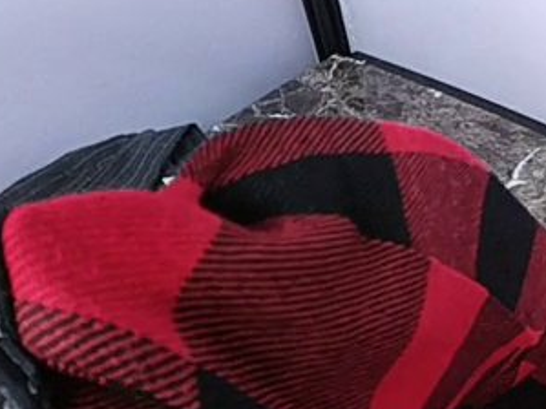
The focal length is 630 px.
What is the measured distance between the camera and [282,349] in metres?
0.071

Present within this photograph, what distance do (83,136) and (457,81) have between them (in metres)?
0.371

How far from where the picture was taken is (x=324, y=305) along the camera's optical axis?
0.075 metres

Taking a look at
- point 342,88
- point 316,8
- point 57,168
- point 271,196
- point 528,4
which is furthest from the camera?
point 316,8

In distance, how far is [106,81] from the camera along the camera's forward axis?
59.1 cm

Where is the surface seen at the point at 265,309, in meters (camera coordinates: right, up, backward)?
(-0.001, -0.012, -0.071)

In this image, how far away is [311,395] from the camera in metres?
0.073

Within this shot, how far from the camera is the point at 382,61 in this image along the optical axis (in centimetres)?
67.1

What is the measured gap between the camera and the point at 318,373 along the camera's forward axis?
7.4 cm

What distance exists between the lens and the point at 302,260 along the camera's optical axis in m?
0.074

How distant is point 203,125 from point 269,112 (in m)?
0.090

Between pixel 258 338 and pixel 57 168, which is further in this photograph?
pixel 57 168

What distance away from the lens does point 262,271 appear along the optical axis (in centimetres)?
7.1

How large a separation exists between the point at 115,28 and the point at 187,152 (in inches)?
6.63

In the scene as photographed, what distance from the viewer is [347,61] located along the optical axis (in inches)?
25.75

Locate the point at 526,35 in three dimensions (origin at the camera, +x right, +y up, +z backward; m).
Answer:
(0.209, 0.144, -0.480)

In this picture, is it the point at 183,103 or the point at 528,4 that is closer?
the point at 528,4

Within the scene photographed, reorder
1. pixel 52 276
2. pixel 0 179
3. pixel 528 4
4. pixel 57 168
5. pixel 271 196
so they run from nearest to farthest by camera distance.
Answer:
pixel 52 276
pixel 271 196
pixel 528 4
pixel 57 168
pixel 0 179

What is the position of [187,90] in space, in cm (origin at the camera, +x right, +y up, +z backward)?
(-9.0, 12.0, -64.7)

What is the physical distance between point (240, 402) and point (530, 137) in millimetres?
472

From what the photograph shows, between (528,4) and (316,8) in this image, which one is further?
(316,8)

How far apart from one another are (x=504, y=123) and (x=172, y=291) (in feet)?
1.615

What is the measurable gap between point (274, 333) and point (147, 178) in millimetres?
416
